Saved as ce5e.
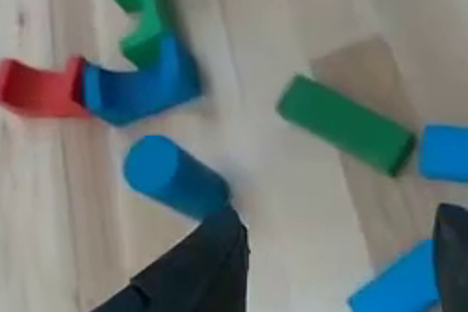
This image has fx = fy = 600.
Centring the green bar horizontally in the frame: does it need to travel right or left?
left
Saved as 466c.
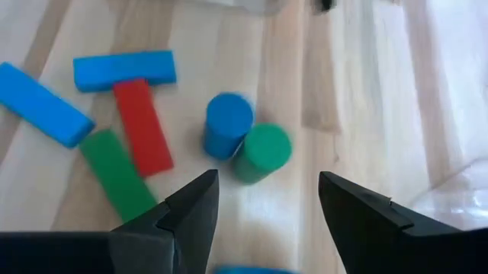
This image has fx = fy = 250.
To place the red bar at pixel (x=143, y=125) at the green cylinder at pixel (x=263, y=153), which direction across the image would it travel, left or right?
right
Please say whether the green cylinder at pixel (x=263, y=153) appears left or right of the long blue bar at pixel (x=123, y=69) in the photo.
right
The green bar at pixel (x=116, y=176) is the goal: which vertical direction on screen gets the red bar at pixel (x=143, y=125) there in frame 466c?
down
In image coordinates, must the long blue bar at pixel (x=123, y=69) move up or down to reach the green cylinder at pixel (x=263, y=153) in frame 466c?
down
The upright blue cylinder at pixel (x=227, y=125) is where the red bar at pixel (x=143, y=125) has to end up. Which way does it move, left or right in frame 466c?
right
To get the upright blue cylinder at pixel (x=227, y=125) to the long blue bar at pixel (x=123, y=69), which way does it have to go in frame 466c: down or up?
up
